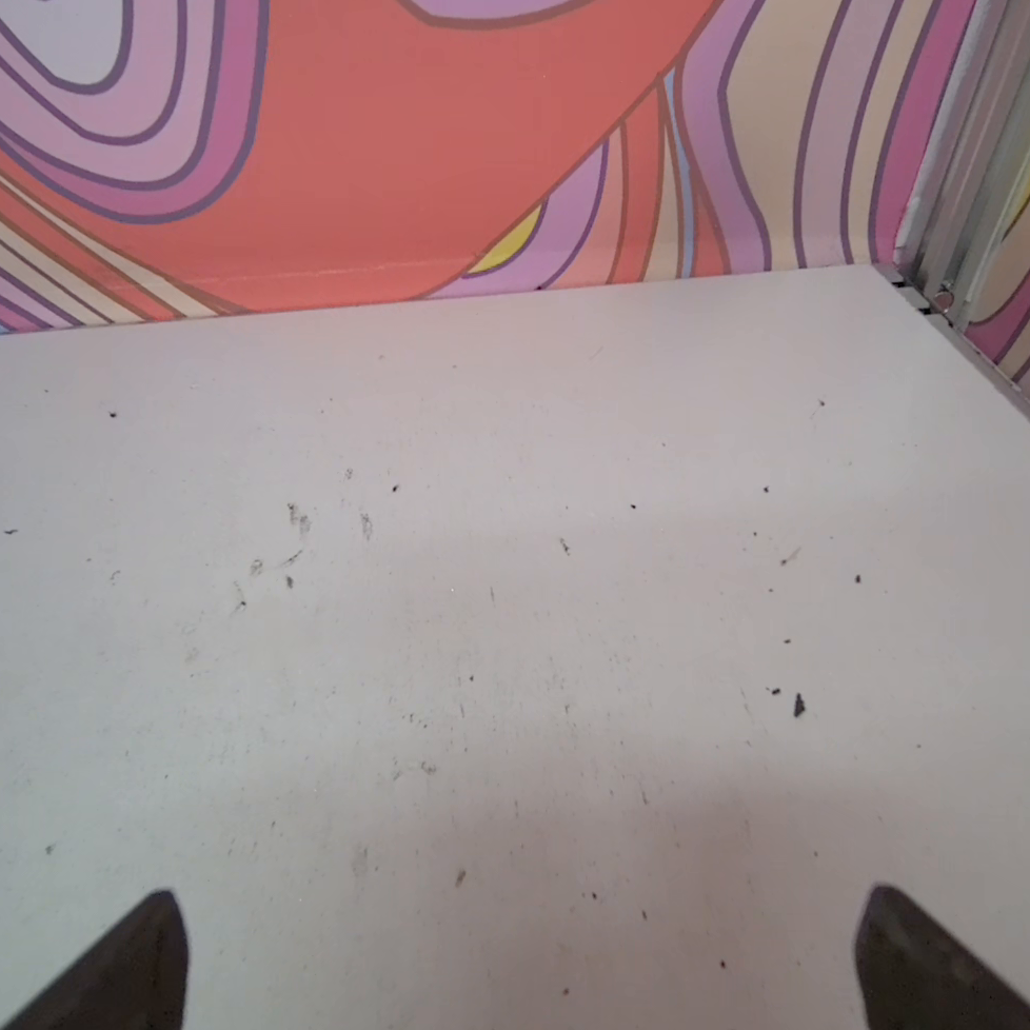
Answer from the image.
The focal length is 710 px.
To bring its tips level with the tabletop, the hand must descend 8.2 cm.
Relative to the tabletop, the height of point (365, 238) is 2.2 cm.
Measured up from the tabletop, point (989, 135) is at 6.0 cm.
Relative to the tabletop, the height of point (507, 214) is 3.0 cm.
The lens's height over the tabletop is 18.3 cm.
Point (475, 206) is 3.5 cm above the tabletop.
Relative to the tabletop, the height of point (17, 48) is 11.4 cm.
